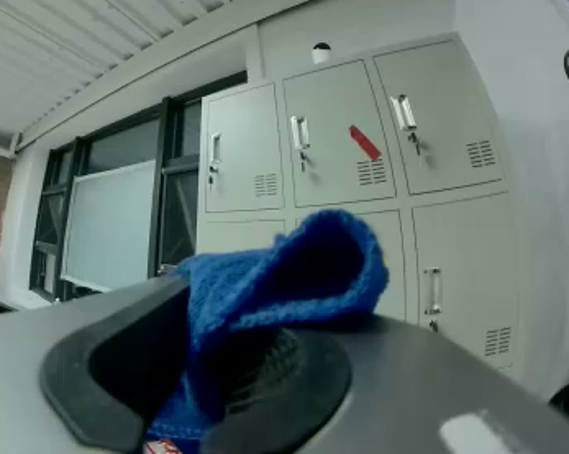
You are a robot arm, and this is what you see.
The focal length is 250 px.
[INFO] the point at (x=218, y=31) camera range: 129.0 cm
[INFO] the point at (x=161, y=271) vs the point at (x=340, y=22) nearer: The point at (x=340, y=22)
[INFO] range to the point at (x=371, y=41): 107.3 cm
